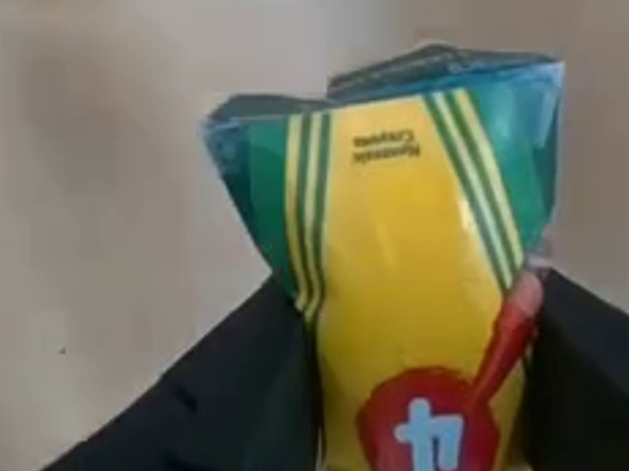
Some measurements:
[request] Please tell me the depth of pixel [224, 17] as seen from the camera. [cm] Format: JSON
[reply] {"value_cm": 15}
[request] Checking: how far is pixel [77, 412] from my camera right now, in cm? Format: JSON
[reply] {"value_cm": 18}
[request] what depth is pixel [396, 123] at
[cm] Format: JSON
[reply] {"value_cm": 8}
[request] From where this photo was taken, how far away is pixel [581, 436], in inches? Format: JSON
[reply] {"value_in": 3}
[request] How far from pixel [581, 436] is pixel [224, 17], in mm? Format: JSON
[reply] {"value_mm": 95}
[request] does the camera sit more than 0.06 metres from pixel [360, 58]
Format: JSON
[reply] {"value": true}
